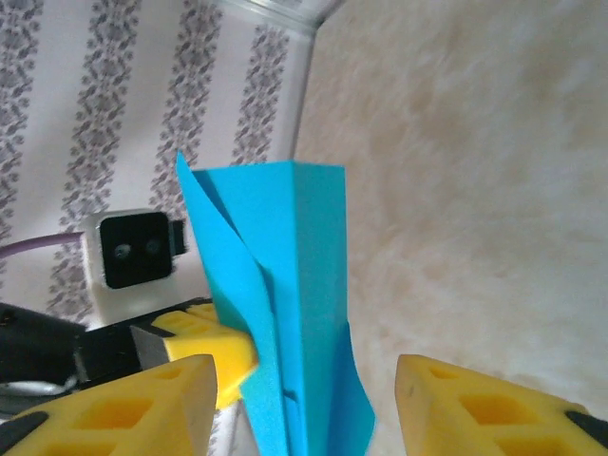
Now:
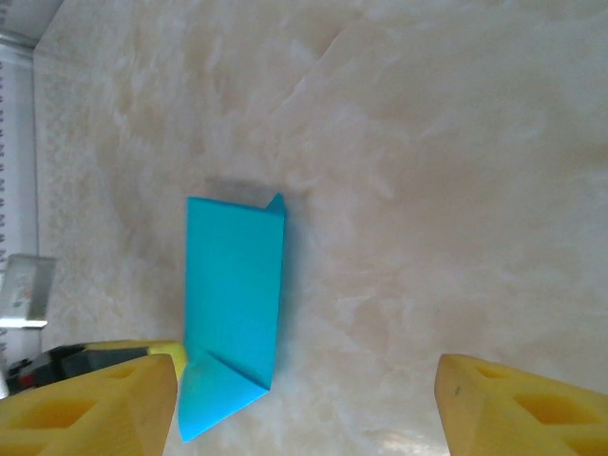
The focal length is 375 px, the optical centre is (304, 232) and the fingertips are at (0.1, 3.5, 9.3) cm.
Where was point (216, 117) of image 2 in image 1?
[558, 147]
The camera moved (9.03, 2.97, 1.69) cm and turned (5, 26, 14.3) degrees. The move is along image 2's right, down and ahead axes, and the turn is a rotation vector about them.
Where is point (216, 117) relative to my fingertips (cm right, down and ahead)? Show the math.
Match in image 1: (558, 147)
Lens distortion: small
Without the rotation = (558, 147) rotated by (-5, -26, -14.3) degrees = (338, 161)
Disparity in x = 338 - 216 = 122 px
Pixels from centre = 338 - 304 = 34 px
Depth = (focal length × move right - pixels from centre × move ahead) / disparity = (375 × 9.03 - 34 × 1.69) / 122 = (3386.25 - 57.46) / 122 = 3328.79 / 122 = 27.3 cm
Right of the camera = (x - centre x) × depth / focal length = (216 - 304) × 27.3 / 375 = -6.4 cm
Down from the camera = (y - centre y) × depth / focal length = (117 - 232) × 27.3 / 375 = -8.4 cm
Offset = (right, down, depth) - fingertips = (-6.4, -8.4, 27.3) - (0.1, 3.5, 9.3) = (-6.5, -11.9, 18.0) cm
Between the fingers? no
